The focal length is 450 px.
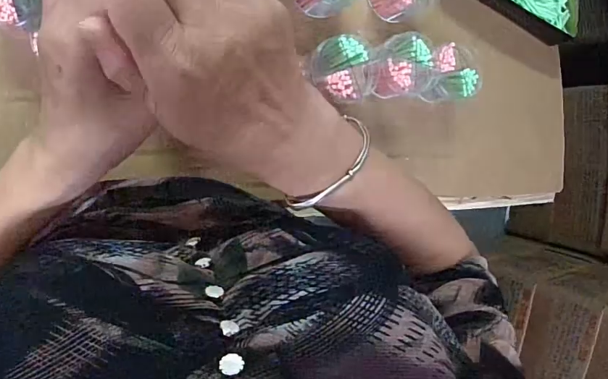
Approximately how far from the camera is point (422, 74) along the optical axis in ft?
1.456

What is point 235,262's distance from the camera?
23.5cm

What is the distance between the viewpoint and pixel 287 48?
199 millimetres

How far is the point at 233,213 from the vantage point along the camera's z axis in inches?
12.37

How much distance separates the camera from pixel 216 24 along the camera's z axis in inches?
6.51

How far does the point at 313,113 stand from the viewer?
0.228m

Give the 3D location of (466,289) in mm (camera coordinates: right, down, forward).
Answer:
(122, 71, 304)

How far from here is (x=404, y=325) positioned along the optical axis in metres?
0.214

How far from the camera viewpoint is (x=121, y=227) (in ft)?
0.913

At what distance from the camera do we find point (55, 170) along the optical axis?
20.6 centimetres
